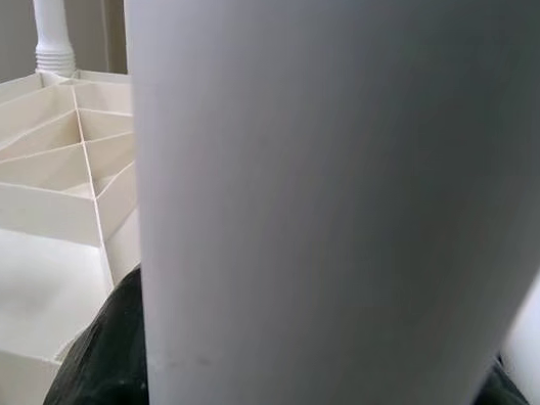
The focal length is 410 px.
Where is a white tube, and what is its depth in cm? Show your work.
Pixel: (54, 53)
Endpoints: (37, 29), (66, 26)
Size in pixels = sqrt((66 - 37)^2 + (29 - 26)^2) = 29 px
Real size: about 3.7 cm
Distance from the camera = focal length * real size / size in pixels = 410 * 3.7 / 29 = 52.3 cm
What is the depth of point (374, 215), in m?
0.050
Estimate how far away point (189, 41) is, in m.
0.048
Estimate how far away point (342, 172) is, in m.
0.049
